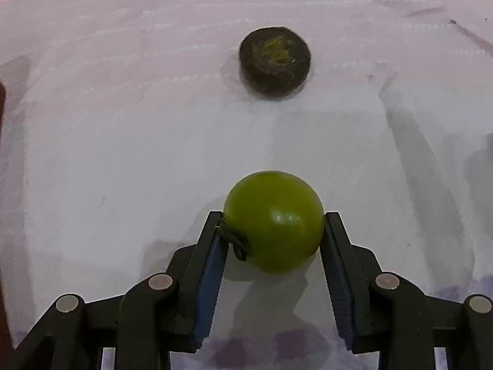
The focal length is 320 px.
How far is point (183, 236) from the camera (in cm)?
13.0
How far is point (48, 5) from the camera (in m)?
0.18
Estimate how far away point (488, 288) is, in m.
0.13
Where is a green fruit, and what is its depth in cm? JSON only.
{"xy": [275, 209], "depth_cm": 10.2}
